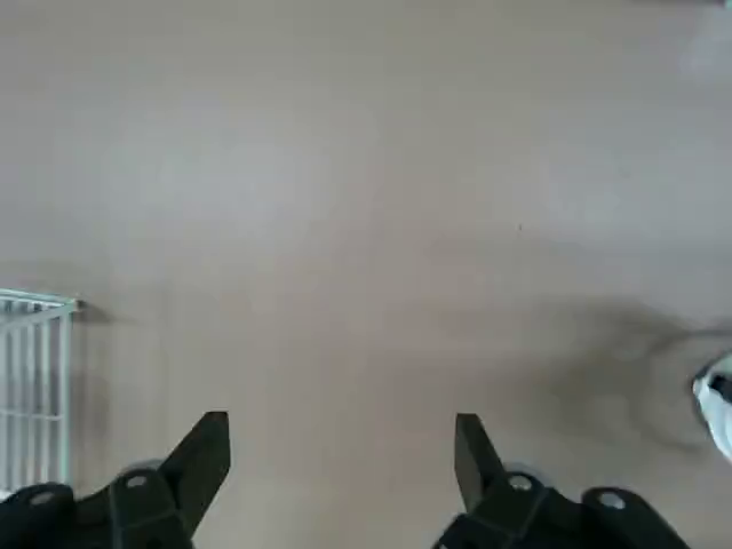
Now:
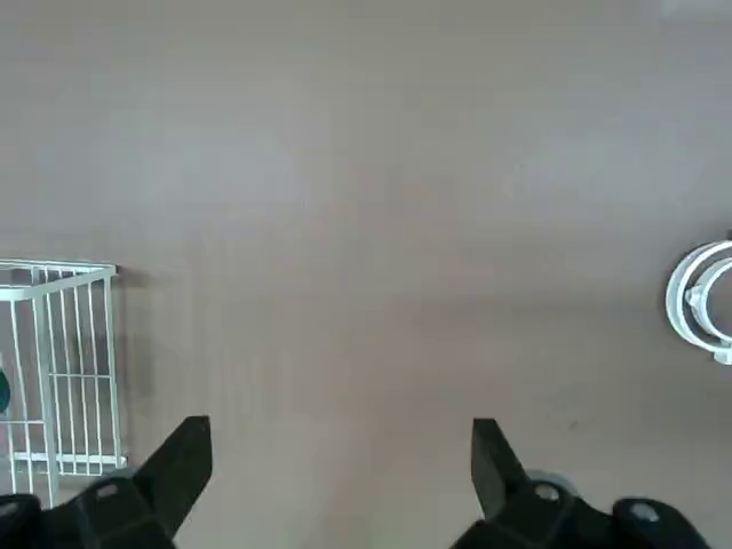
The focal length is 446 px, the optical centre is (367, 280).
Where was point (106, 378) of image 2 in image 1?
[58, 419]
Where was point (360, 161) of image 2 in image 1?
[344, 210]
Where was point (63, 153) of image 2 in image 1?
[30, 180]
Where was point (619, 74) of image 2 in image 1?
[632, 136]
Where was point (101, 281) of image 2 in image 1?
[58, 319]
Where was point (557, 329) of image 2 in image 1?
[547, 405]
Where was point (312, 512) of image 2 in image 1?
out of view
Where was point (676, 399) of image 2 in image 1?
[676, 492]
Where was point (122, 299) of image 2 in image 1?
[83, 336]
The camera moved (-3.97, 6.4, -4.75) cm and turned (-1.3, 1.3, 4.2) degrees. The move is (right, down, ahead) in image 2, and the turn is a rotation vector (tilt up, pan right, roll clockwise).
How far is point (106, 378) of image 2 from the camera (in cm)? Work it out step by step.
Match in image 1: (58, 419)
Lens distortion: small
Corrected for the turn = (58, 419) rotated by (1.3, -1.3, -4.2) degrees = (56, 433)
Disparity in y = 433 - 378 = 55 px
Pixels from centre = 433 - 280 = 153 px
Depth = (focal length * move down - pixels from centre * move ahead) / disparity = (446 * 6.4 - 153 * (-4.75)) / 55 = (2854.4 - (-726.75)) / 55 = 3581.15 / 55 = 65.1 cm
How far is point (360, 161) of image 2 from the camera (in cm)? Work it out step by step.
Match in image 1: (344, 210)
Lens distortion: small
Corrected for the turn = (344, 210) rotated by (1.3, -1.3, -4.2) degrees = (328, 202)
Disparity in y = 202 - 161 = 41 px
Pixels from centre = 202 - 280 = -78 px
Depth = (focal length * move down - pixels from centre * move ahead) / disparity = (446 * 6.4 - (-78) * (-4.75)) / 41 = (2854.4 - 370.5) / 41 = 2483.9 / 41 = 60.6 cm
